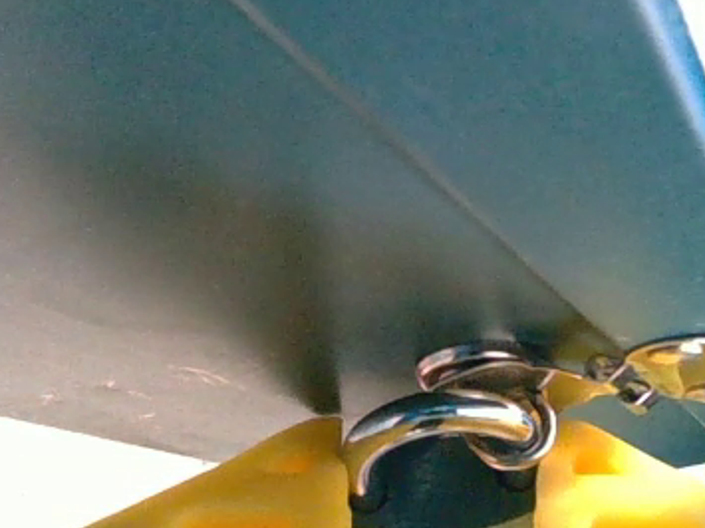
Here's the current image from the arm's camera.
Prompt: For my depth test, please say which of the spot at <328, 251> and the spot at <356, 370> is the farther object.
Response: the spot at <356, 370>

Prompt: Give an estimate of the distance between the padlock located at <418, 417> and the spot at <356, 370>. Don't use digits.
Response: fifteen millimetres

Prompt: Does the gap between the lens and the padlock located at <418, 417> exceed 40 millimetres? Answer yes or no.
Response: yes

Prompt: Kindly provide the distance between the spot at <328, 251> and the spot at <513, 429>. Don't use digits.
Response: twenty-seven millimetres

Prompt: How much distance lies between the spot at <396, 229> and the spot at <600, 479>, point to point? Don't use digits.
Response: thirty-four millimetres

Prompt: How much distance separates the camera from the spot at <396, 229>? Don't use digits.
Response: sixty-four millimetres

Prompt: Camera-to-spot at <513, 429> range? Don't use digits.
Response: seventy-seven millimetres

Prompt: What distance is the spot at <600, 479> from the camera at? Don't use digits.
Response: seventy-six millimetres

